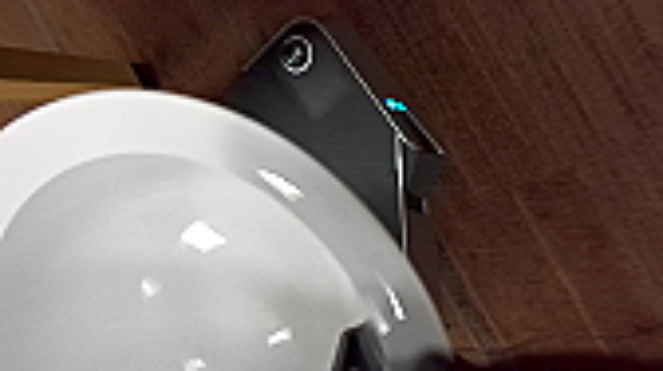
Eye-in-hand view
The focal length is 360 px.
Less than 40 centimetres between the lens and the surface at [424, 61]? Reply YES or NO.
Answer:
NO
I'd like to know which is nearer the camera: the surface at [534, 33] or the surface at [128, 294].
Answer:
surface at [128, 294]
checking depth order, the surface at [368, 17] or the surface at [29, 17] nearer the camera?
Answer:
surface at [368, 17]
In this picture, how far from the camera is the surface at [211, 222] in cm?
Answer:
15.9
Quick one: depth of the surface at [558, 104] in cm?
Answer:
66.8
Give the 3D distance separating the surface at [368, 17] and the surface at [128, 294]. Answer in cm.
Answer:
72.9
